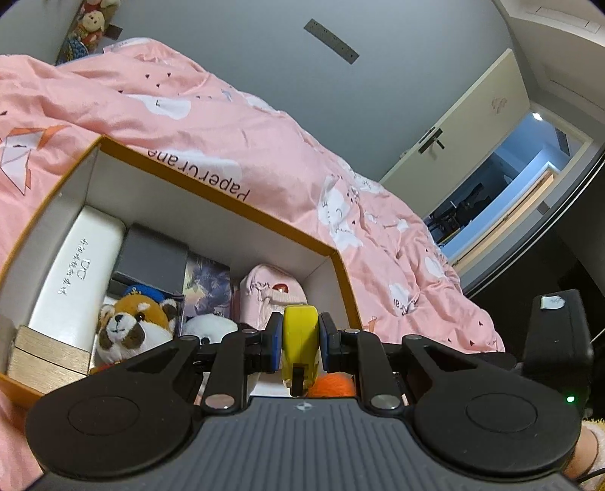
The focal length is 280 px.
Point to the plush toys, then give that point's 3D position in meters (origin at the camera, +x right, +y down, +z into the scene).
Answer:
[131, 325], at (-0.124, 0.052, 0.171)

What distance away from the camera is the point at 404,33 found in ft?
4.794

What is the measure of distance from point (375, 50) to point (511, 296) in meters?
2.038

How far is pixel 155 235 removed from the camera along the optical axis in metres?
0.273

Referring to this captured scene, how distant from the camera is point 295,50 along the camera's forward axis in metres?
1.499

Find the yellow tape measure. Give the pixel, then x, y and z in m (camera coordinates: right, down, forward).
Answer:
[301, 340], at (-0.001, 0.041, 0.129)

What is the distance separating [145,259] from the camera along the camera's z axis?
0.812ft

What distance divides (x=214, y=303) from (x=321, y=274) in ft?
0.456

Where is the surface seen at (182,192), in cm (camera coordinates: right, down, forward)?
(-11.8, -5.9, 25.1)

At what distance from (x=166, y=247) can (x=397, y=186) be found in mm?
2163

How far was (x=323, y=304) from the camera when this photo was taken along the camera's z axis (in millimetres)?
332

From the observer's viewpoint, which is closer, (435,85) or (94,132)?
(94,132)

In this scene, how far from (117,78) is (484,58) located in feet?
8.304

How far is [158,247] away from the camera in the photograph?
0.875 ft

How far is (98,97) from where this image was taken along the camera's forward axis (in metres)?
0.281

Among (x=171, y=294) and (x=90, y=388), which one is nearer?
(x=90, y=388)

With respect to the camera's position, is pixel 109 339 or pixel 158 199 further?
pixel 158 199

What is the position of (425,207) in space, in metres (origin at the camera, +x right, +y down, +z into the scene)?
(1.111, -0.411, 2.390)

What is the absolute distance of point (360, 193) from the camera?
1.019 metres
